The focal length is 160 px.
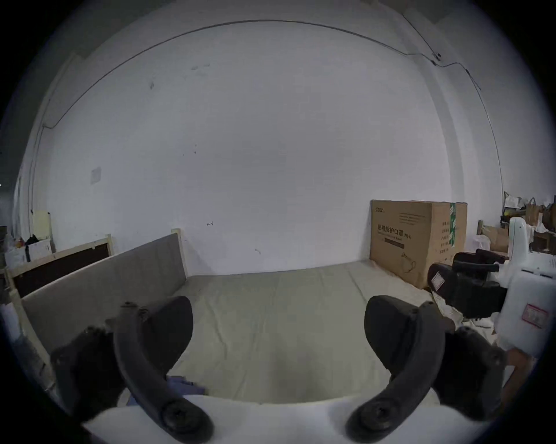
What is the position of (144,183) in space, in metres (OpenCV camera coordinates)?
(-1.096, -0.323, 1.031)

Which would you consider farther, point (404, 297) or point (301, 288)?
point (301, 288)

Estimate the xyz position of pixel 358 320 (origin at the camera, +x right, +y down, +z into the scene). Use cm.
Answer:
(34.1, 41.7, 56.6)

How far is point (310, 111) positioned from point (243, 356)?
1.51m

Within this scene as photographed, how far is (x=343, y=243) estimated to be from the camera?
3.993 ft

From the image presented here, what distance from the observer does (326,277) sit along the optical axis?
40.36 inches

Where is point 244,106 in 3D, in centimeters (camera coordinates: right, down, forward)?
(-25.4, -88.2, 102.7)

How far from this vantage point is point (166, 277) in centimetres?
82.0

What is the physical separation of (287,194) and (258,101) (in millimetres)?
772

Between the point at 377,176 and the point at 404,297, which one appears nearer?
the point at 404,297

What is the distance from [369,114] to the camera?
3.552ft

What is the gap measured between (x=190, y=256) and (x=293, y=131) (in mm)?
1219

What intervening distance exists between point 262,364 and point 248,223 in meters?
0.89

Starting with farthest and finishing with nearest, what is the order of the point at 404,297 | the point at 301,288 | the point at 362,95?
the point at 362,95 → the point at 301,288 → the point at 404,297

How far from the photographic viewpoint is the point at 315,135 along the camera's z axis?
3.594 feet

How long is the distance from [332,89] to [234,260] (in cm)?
161.8

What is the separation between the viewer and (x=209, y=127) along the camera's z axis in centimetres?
103.0

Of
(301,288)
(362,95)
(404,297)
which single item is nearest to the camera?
(404,297)

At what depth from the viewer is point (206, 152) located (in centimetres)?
105.5

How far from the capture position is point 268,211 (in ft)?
3.75

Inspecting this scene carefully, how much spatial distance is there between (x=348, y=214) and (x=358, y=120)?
79.8 cm

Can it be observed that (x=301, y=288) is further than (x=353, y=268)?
No

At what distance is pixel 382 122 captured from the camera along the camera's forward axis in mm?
1093
